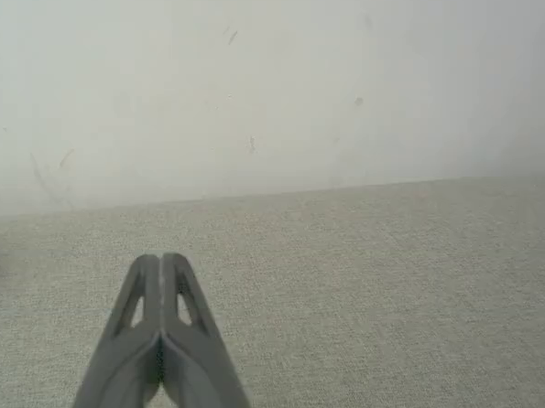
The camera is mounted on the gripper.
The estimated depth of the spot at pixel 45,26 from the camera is 42.0 cm.
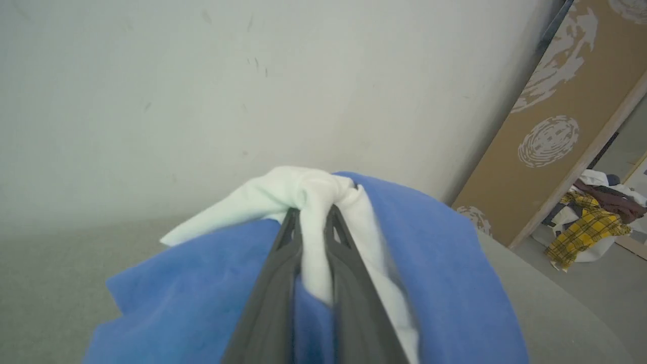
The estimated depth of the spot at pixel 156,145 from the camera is 39.6 cm.
